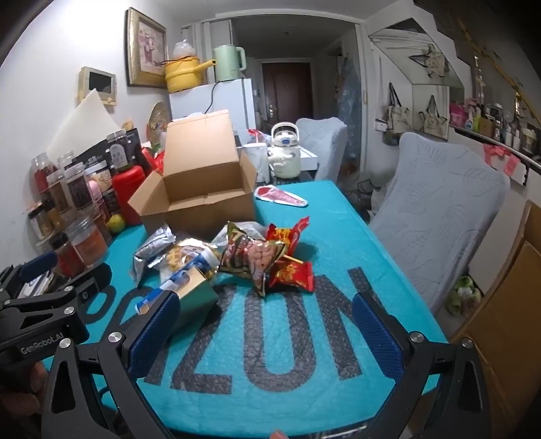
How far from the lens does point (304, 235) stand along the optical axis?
404mm

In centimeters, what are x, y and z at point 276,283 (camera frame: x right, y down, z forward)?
(1.6, 8.0, 30.6)

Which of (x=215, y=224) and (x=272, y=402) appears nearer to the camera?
(x=272, y=402)

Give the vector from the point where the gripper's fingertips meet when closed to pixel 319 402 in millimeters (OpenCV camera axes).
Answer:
(53, 138, 23)

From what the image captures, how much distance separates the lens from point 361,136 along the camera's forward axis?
1.81 meters

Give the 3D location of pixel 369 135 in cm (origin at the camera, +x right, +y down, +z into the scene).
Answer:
(101.6, -93.9, 171.3)

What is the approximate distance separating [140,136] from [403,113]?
228.3 centimetres

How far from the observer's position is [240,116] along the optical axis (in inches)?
43.02

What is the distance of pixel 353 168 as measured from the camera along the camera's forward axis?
2.06m

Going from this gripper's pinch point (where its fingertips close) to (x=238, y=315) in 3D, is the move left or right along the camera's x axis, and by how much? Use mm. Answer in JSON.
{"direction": "left", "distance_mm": 37}

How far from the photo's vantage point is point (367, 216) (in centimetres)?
162.6

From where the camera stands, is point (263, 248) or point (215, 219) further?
point (215, 219)

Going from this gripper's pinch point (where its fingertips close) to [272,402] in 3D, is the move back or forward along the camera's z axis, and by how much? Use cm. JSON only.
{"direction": "forward", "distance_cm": 2.9}

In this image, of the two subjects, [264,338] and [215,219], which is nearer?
[264,338]

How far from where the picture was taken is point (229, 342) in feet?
0.75

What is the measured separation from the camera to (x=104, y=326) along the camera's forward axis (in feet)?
0.77

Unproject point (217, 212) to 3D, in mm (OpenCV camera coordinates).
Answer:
(-92, -35, 389)

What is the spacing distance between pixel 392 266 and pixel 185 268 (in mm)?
318

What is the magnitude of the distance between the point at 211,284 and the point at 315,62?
4.16 metres

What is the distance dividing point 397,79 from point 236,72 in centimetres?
167.9

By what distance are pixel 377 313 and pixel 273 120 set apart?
4.14 meters

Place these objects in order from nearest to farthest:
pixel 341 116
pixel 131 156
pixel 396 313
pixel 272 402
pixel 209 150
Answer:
1. pixel 272 402
2. pixel 396 313
3. pixel 131 156
4. pixel 209 150
5. pixel 341 116

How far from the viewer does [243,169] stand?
0.51 metres

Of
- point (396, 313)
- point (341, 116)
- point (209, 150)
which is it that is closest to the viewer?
point (396, 313)

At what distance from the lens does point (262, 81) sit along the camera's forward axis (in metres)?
3.15

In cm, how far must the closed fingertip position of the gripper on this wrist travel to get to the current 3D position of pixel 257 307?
16.0

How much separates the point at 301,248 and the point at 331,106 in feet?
10.87
